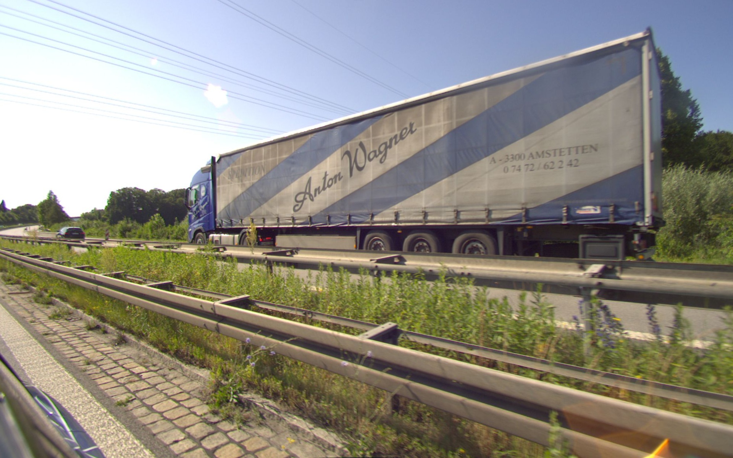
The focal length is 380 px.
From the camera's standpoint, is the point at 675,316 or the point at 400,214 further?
the point at 400,214

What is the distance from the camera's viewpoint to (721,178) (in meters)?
5.37

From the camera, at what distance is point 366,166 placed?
9.74 m

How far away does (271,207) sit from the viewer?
1231 centimetres

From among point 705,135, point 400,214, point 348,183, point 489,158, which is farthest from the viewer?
point 348,183

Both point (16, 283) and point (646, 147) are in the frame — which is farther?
point (16, 283)

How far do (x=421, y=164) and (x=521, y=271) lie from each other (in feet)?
18.5

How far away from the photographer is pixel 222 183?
576 inches

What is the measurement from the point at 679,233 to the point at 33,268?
1439 centimetres

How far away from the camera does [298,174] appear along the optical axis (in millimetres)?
11483

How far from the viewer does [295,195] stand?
11.5 m

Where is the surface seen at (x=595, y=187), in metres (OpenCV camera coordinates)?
(3.94, -0.65, 6.39)

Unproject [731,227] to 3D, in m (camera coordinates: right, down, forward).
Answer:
(5.58, -0.01, 5.73)

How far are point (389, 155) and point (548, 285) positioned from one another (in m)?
6.46

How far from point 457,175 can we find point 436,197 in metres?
0.65

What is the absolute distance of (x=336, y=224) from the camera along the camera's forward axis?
34.1 feet

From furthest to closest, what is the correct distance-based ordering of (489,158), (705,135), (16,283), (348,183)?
(16,283) → (348,183) → (489,158) → (705,135)

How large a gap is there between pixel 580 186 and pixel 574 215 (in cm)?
51

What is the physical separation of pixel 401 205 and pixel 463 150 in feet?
6.15

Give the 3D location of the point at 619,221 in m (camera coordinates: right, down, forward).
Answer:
(4.20, -0.10, 6.20)

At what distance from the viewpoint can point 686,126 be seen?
5.66m

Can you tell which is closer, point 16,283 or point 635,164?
point 635,164

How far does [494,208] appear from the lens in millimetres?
7524
